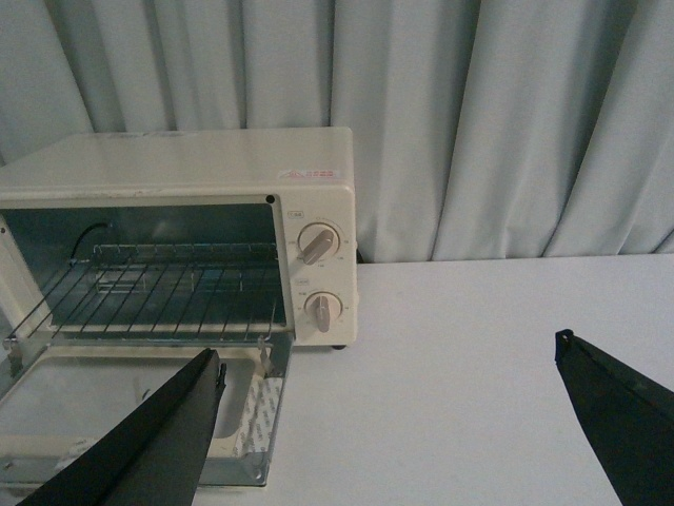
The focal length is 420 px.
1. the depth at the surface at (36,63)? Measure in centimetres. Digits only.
47.1
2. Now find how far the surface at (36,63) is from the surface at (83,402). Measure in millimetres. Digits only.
379
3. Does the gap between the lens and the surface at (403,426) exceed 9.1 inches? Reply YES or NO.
YES.
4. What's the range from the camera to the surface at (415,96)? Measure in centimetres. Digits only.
48.6
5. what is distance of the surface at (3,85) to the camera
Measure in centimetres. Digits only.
48.3
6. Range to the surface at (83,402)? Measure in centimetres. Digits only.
41.2
